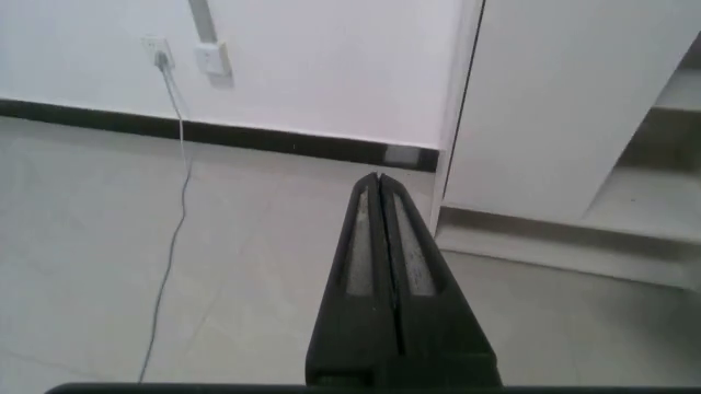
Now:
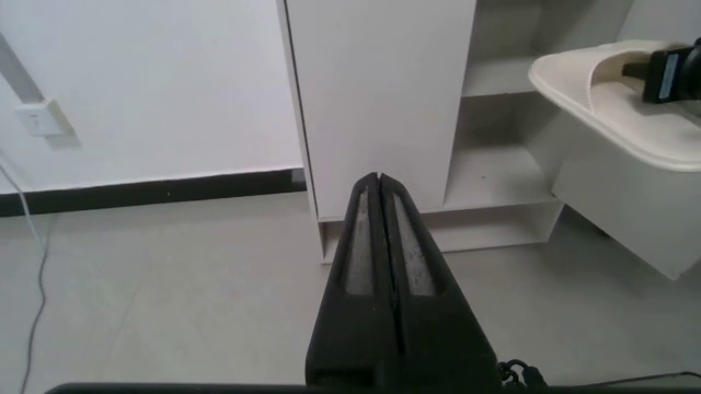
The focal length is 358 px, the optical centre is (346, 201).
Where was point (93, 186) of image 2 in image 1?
[235, 126]
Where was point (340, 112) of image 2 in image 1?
[505, 100]
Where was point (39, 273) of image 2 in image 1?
[182, 191]
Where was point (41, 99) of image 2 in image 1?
[215, 40]
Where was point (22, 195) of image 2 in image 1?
[181, 122]
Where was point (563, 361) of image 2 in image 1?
out of view
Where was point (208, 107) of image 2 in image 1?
[354, 71]
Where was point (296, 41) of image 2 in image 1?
[486, 18]
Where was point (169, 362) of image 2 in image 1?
[276, 298]
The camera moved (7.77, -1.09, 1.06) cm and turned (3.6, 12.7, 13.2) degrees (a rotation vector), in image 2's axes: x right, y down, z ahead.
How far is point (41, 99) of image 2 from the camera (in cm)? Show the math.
Same point in image 1: (215, 40)
Lens distortion: small
Without the rotation = (215, 40) rotated by (-3.6, -12.7, -13.2) degrees = (85, 95)
Parallax in x = 85 - 41 = 44 px
Pixels from centre = 85 - 346 = -261 px
Depth = (focal length * move right - pixels from centre * move ahead) / parallax = (358 * 7.77 - (-261) * 1.06) / 44 = (2781.66 - (-276.66)) / 44 = 3058.32 / 44 = 69.5 cm
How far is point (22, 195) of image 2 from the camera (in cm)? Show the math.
Same point in image 1: (181, 122)
Lens distortion: small
Without the rotation = (181, 122) rotated by (-3.6, -12.7, -13.2) degrees = (61, 190)
Parallax in x = 61 - 22 = 39 px
Pixels from centre = 61 - 346 = -285 px
Depth = (focal length * move right - pixels from centre * move ahead) / parallax = (358 * 7.77 - (-285) * 1.06) / 39 = (2781.66 - (-302.1)) / 39 = 3083.76 / 39 = 79.1 cm
